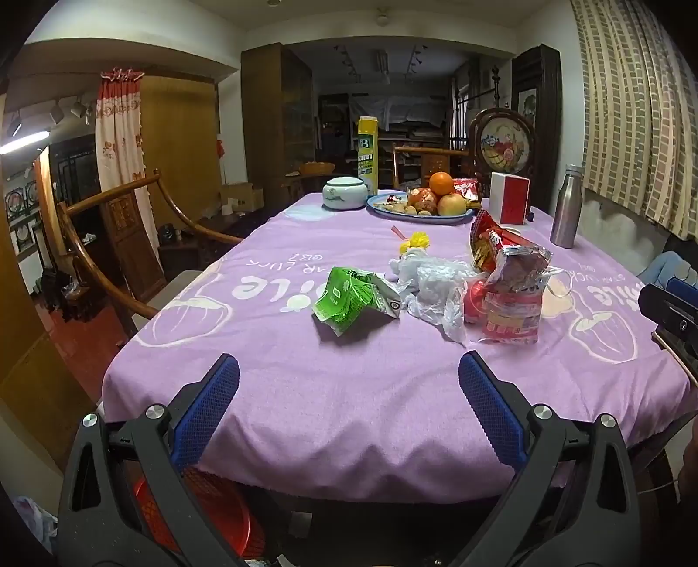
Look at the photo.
Question: Where in the image can you see a purple cloth?
Answer: (349, 414)

Question: How far away does the surface at (504, 397) sit from the point where this was shot?
Answer: The distance between the camera and the surface at (504, 397) comes out to 2.9 inches.

Question: Point to the fruit plate, then give the depth in inches.
Answer: (421, 209), 27.9 inches

Question: Are the camera and the surface at (169, 250) less than 30 inches apart? Yes or no?
Answer: No

